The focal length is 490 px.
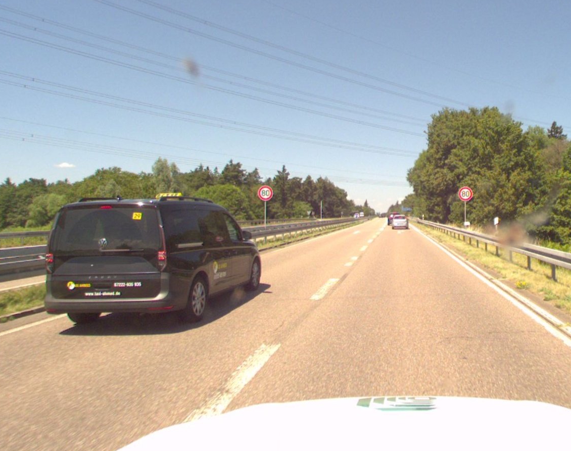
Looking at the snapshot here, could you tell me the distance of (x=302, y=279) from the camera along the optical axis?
1199cm

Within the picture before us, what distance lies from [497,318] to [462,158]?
126 feet

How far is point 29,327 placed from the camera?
5296 millimetres

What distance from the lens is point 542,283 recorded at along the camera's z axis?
30.3 feet

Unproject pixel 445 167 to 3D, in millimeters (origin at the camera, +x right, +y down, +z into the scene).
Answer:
(16811, -5947, 48777)

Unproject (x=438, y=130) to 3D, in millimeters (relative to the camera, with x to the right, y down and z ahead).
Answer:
(17047, -10383, 51668)

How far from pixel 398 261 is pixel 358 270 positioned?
2744 millimetres

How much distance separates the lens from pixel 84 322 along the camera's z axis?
5.26 metres

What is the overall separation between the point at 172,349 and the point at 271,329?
4.17 feet

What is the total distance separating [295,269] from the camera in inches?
561

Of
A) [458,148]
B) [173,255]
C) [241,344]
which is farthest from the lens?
[458,148]

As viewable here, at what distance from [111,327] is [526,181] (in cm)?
4013

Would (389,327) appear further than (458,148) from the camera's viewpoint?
No

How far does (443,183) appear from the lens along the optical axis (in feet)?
155

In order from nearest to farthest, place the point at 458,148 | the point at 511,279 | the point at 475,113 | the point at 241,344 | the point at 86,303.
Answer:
the point at 86,303 < the point at 241,344 < the point at 511,279 < the point at 458,148 < the point at 475,113

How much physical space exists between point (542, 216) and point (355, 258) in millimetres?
30115

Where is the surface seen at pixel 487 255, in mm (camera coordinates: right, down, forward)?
(6800, 1025, 15457)

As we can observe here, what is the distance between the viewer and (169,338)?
6635 millimetres

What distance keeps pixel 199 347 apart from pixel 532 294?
590 cm

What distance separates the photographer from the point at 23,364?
593cm

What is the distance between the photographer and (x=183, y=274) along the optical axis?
23.1 feet

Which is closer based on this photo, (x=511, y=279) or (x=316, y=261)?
(x=511, y=279)

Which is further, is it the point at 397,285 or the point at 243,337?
the point at 397,285
